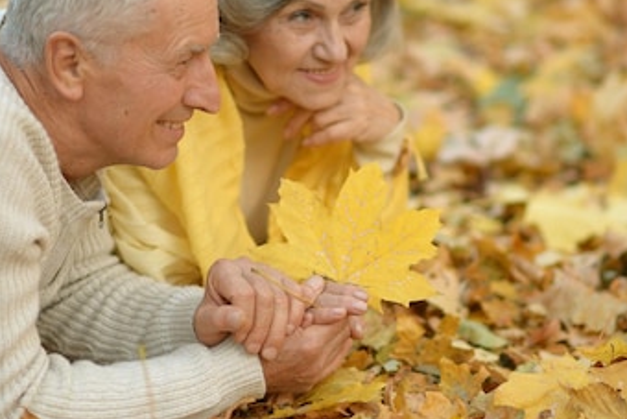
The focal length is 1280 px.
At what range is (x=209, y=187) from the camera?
2.98 m

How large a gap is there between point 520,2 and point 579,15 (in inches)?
11.5

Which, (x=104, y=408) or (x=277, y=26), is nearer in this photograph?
(x=104, y=408)

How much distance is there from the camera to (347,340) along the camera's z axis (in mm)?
2620

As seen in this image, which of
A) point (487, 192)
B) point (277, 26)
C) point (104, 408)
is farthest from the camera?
point (487, 192)

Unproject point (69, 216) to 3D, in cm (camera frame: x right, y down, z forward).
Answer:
(-47, 1, 250)

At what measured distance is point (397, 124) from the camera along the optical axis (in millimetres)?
3232

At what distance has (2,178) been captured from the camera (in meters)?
2.21

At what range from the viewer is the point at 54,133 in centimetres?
236

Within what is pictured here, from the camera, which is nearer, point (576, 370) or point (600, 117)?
point (576, 370)

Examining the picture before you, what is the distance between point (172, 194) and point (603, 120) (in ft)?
6.65

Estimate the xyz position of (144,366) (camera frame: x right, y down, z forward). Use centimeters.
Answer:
(-32, 30, 245)

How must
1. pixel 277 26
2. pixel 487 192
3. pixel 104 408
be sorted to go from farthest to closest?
pixel 487 192, pixel 277 26, pixel 104 408

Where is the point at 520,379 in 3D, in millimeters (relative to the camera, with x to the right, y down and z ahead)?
(429, 351, 2641)

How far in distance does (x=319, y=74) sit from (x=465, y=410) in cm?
90

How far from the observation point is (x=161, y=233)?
2977mm

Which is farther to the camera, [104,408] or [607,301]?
[607,301]

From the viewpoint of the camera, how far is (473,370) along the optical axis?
9.42ft

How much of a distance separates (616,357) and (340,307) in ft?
2.23

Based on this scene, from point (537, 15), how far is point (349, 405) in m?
3.17

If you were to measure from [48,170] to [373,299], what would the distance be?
0.71m

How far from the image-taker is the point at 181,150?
2.89 meters

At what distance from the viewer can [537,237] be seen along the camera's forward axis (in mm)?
3725
